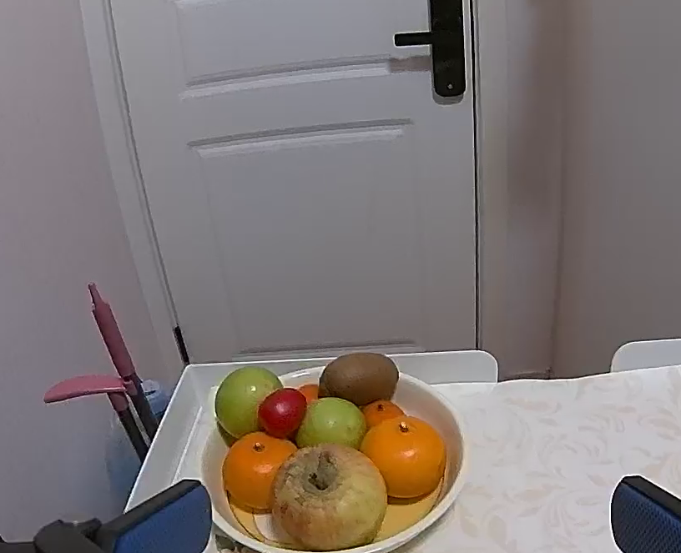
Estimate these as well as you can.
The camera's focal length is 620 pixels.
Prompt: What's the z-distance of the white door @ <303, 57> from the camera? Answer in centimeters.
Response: approx. 123.6cm

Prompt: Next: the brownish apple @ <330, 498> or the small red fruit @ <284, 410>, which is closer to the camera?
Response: the brownish apple

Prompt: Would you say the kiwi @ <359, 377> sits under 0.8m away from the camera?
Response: yes

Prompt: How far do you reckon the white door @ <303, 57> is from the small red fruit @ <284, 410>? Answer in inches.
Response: approx. 38.7in

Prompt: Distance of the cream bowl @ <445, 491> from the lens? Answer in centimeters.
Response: approx. 39.6cm

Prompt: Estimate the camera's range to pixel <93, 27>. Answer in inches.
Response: approx. 47.4in

